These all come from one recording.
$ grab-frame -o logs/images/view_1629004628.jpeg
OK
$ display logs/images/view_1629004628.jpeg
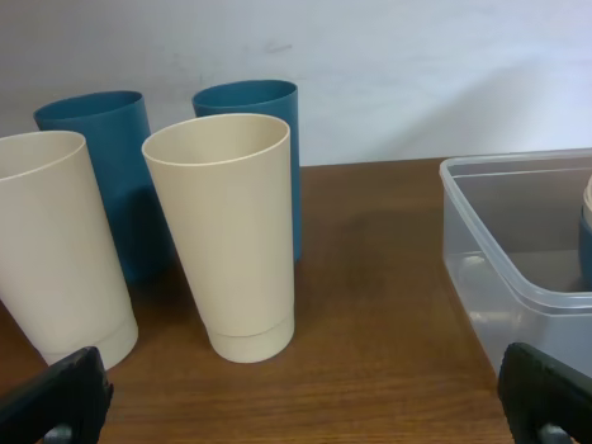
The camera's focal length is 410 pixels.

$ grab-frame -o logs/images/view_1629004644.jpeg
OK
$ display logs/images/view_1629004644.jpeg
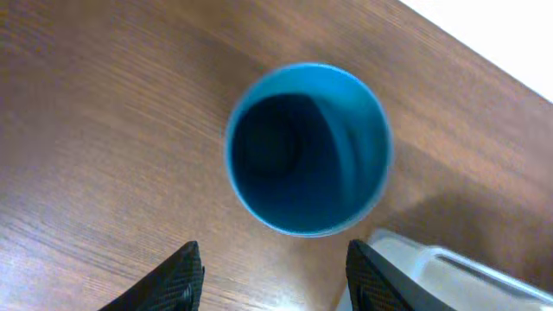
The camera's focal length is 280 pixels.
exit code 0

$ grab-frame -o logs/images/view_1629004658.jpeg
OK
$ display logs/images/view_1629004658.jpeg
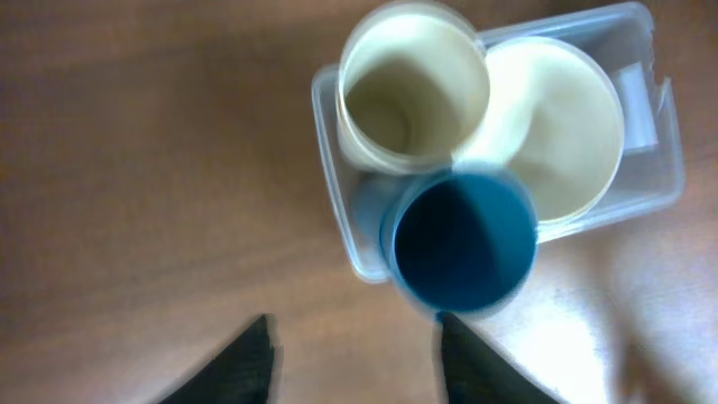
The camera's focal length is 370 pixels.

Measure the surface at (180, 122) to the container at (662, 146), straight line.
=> 484 mm.
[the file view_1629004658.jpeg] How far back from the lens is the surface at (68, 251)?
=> 385 mm.
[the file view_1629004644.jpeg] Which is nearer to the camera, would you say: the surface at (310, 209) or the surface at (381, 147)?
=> The surface at (381, 147).
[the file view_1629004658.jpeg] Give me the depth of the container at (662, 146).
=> 340 mm.
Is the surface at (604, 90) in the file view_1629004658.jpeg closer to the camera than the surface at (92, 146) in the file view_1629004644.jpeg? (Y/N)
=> N.
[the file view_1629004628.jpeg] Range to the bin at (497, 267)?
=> 232 mm.
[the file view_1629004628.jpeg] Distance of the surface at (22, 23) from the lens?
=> 544 mm.
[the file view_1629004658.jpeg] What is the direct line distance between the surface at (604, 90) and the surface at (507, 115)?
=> 88 mm.
